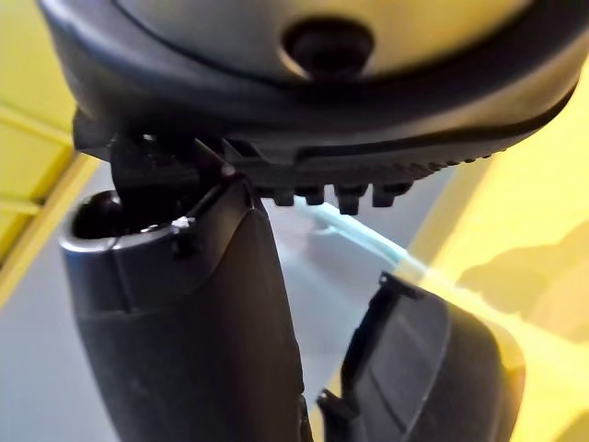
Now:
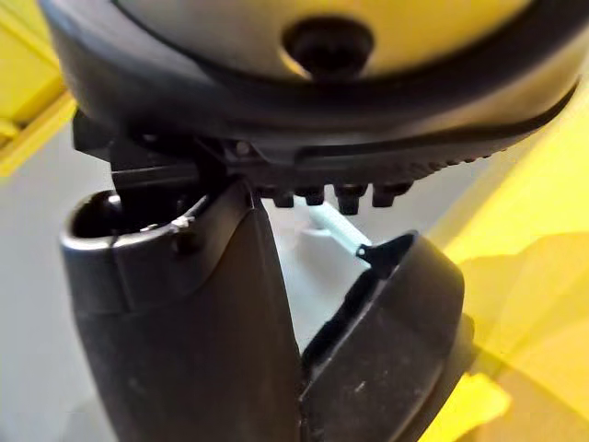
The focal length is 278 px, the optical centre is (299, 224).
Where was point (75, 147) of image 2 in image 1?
on the gripper
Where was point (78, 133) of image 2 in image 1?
on the gripper
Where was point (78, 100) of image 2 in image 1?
on the gripper
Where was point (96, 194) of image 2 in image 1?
on the gripper
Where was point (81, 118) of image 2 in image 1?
on the gripper
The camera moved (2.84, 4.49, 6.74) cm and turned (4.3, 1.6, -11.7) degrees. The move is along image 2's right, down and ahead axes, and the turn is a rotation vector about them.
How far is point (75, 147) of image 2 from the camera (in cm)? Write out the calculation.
In image 1: it moves with the camera, so can't triangulate
Depth ≈ 6.8 cm
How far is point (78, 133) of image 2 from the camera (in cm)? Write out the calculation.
In image 1: it moves with the camera, so can't triangulate
Depth ≈ 6.5 cm
